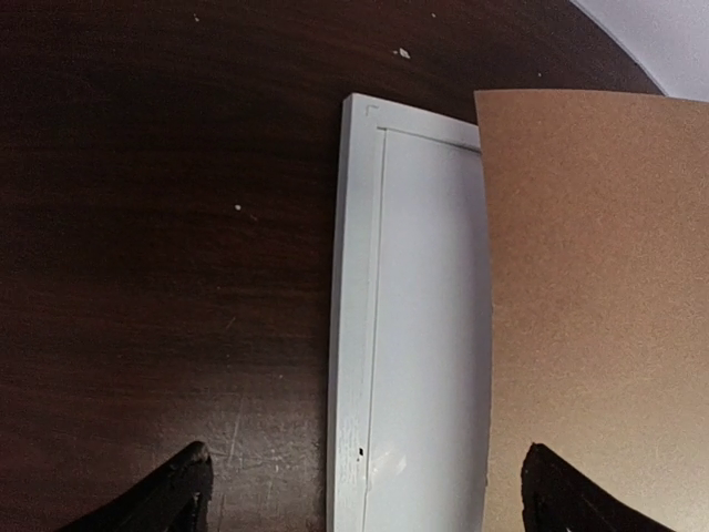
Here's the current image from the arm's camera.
- How far does point (487, 494) lie from the point of view of this shot in metres?
- around 0.190 metres
- Tell me the distance between point (154, 233) and point (418, 34). Use metres.
- around 0.202 metres
- Of point (83, 198) and point (418, 34), which has the smaller depth?
- point (83, 198)
- the camera and point (154, 233) less than 0.1 metres apart? Answer yes or no.
- no
